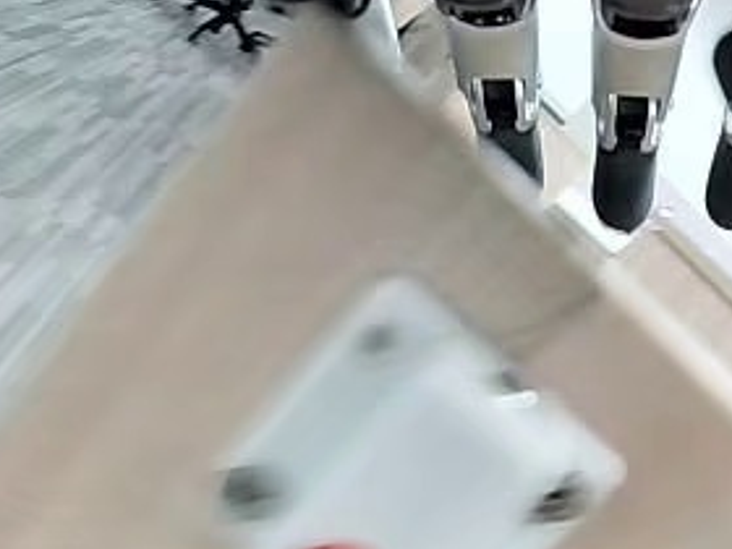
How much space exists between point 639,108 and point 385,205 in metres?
0.09

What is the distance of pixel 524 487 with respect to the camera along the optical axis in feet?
0.30

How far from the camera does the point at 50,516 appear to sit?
110mm

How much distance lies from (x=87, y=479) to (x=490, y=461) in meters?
0.05

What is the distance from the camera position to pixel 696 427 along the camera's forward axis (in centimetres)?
8.8

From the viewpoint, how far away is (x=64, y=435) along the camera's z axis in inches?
4.23

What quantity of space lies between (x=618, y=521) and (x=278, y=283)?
0.05m

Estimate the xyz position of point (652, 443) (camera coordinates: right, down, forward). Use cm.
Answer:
(3.3, 1.9, 9.0)

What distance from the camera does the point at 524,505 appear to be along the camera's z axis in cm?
9.1

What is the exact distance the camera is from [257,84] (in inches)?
3.87

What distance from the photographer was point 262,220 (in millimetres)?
99

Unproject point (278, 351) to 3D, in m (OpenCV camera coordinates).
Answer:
(-0.010, 0.009, 0.099)

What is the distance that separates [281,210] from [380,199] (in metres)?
0.01

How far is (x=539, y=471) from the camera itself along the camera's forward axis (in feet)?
0.29

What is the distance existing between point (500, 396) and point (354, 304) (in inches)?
0.78

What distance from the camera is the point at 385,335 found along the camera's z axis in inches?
3.72

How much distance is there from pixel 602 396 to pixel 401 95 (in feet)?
0.13

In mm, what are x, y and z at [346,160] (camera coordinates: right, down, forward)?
(-2, -12, 96)
